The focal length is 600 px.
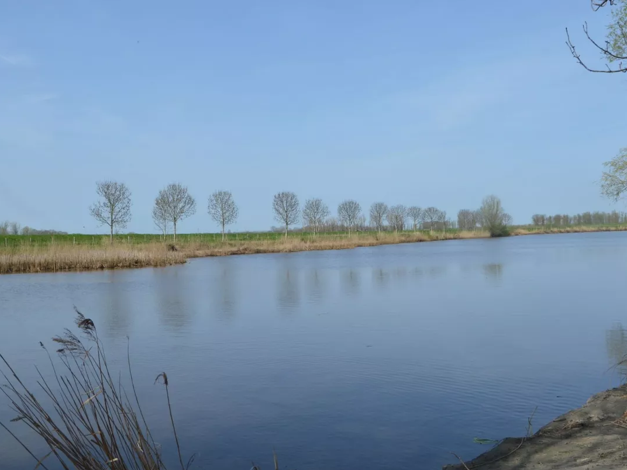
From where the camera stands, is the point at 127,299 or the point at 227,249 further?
the point at 227,249

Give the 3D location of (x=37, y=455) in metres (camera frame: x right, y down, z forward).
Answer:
(-2.15, 1.71, 4.61)

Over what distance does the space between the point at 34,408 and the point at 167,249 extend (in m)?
30.3

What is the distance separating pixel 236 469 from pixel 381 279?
1494 cm

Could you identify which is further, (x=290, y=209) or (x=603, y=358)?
(x=290, y=209)

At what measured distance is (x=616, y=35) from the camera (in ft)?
43.4

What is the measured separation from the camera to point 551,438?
4.26 m

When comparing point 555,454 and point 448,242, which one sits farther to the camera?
point 448,242

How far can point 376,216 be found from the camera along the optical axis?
7464 centimetres

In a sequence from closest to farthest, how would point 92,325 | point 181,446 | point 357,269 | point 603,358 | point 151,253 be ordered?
point 92,325
point 181,446
point 603,358
point 357,269
point 151,253

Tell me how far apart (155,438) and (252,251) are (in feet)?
122

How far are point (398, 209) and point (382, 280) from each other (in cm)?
5902

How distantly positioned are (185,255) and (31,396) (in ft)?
119

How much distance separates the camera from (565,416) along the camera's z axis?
4.85 m

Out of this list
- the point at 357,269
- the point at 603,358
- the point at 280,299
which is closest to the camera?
the point at 603,358

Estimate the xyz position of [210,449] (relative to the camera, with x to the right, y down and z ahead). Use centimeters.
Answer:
(-79, 163, 461)

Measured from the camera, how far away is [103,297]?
1501 centimetres

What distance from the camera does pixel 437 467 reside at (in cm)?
419

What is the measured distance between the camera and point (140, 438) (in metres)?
2.75

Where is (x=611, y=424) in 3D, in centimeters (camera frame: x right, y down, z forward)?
(204, 130, 436)

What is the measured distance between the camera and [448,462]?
429 cm

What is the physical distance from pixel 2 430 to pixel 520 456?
4.30 meters

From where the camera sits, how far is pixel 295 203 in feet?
191
